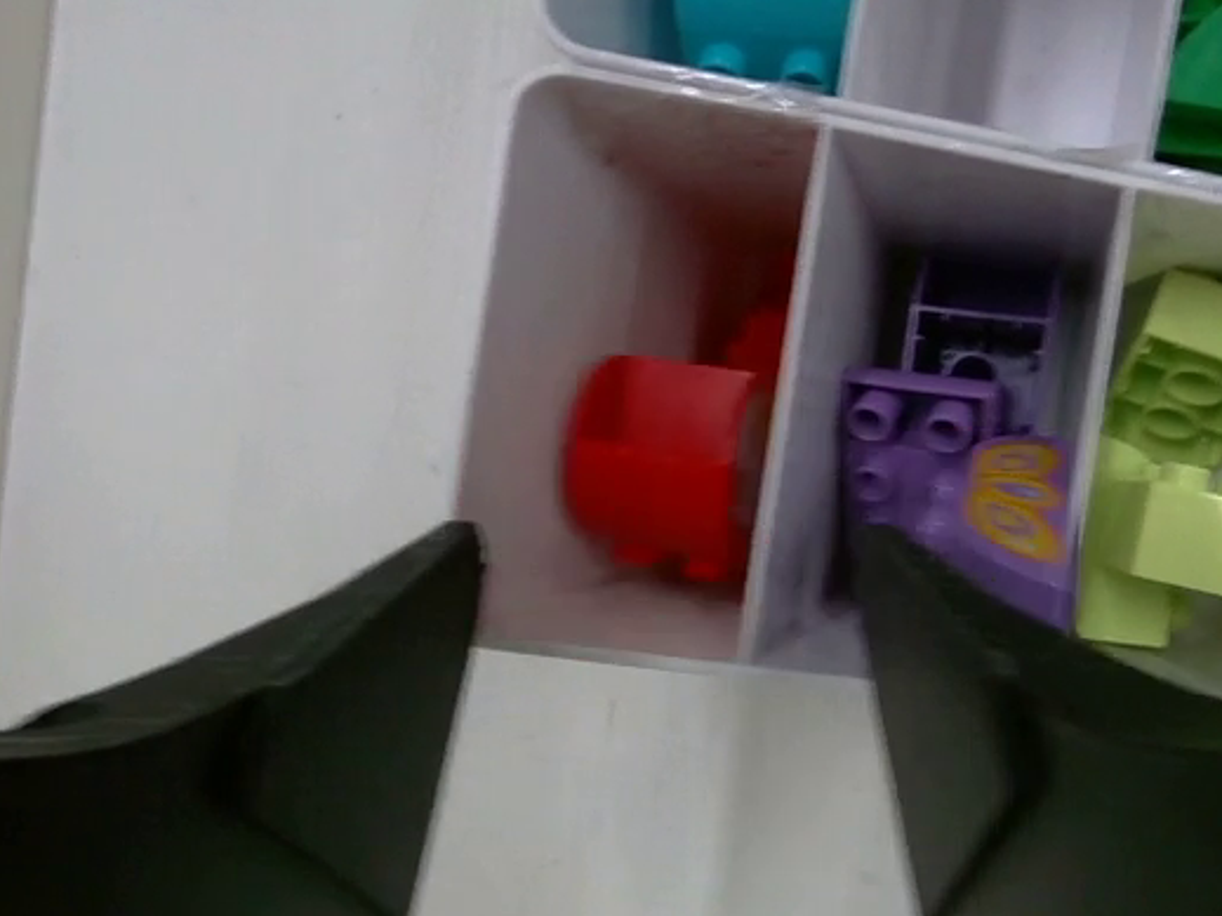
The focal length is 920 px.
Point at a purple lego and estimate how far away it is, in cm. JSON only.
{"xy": [980, 323], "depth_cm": 21.2}
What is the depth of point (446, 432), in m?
0.30
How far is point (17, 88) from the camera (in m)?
0.35
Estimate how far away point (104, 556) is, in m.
0.35
